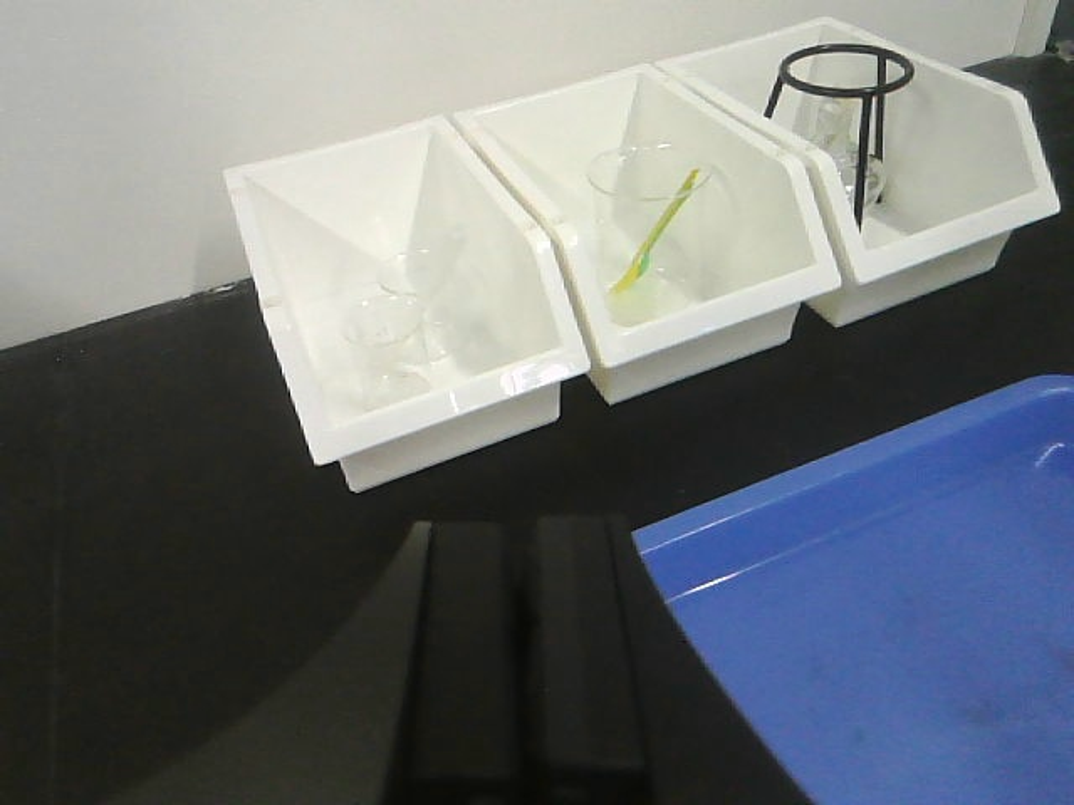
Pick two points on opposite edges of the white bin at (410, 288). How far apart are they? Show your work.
Real span ≈ 15.4 cm
Endpoints: (270, 338), (547, 241)
Apparent span = √((547 − 270)² + (338 − 241)²) = 293 px
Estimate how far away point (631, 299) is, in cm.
57.6
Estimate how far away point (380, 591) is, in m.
0.094
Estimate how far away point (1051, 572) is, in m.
0.387
